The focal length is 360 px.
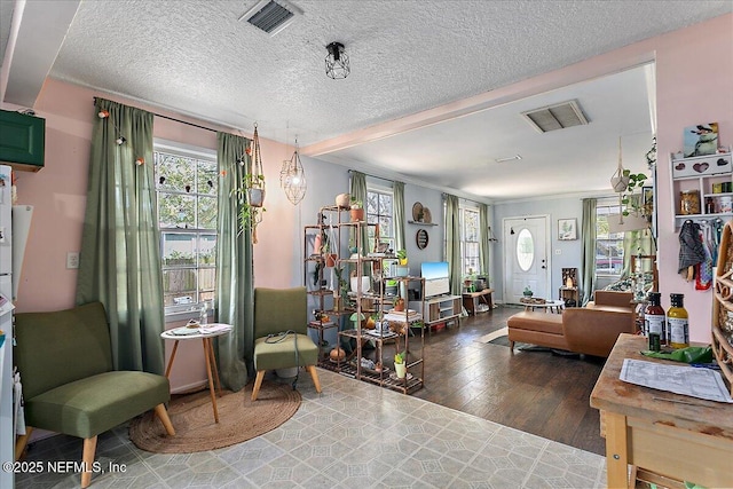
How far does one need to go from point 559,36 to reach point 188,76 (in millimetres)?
2388

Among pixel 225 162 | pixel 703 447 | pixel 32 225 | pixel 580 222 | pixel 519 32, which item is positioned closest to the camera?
pixel 703 447

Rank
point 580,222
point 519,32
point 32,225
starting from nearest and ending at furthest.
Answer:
point 519,32 < point 32,225 < point 580,222

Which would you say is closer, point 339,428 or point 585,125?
point 339,428

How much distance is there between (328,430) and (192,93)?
2708 mm

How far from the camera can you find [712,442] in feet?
2.50

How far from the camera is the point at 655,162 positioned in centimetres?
206

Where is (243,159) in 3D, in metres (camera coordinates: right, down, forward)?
(-1.22, -0.84, 3.54)

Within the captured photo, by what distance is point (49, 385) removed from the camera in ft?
7.25

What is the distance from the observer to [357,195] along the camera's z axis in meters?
4.86

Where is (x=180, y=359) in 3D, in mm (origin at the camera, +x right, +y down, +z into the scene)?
(-1644, 1012, 3152)

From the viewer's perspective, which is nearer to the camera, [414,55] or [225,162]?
[414,55]

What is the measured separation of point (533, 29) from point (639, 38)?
25.8 inches

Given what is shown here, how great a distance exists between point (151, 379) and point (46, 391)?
565 millimetres

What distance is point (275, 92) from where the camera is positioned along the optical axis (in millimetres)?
2760

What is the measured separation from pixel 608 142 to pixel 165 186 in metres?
4.60

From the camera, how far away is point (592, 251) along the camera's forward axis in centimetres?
718

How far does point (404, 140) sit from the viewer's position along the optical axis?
3.92m

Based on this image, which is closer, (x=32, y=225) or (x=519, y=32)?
(x=519, y=32)

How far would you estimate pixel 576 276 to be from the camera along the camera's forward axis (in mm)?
7379

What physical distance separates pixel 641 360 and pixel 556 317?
3.53 meters

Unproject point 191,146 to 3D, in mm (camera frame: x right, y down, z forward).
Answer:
(-1593, -898, 3254)

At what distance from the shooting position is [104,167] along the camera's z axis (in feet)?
8.73
